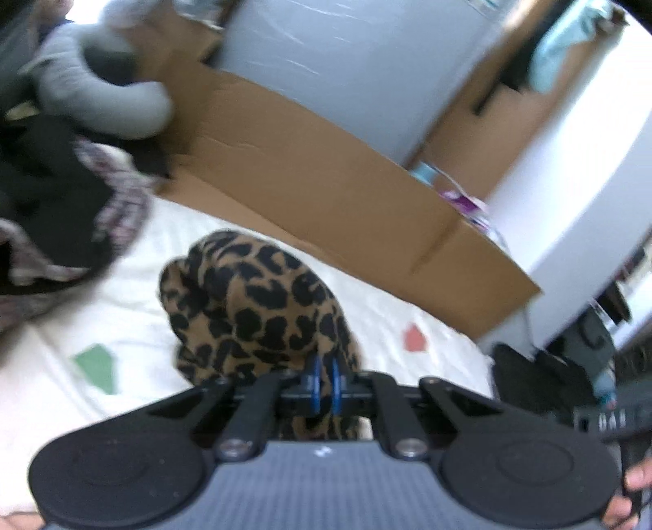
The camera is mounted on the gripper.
(1) Distance from camera: which is greater, the spot at pixel column 318, row 106 or the spot at pixel column 499, row 130?
Solution: spot at pixel column 499, row 130
(2) Distance from camera: which is greater, the spot at pixel column 80, row 211 or the spot at pixel column 535, row 131?
Solution: spot at pixel column 535, row 131
(3) Distance from camera: which is greater, the spot at pixel column 572, row 229 or the spot at pixel column 486, row 201?
Solution: spot at pixel column 486, row 201
(4) How far from the spot at pixel column 80, row 211 is the spot at pixel column 499, row 130? I need it in cm. Leave out the unit.
Solution: 84.7
(5) How far into the scene is the spot at pixel column 307, row 387, counting from the camera? I need it in cm. Leave out the unit.
Solution: 10.0
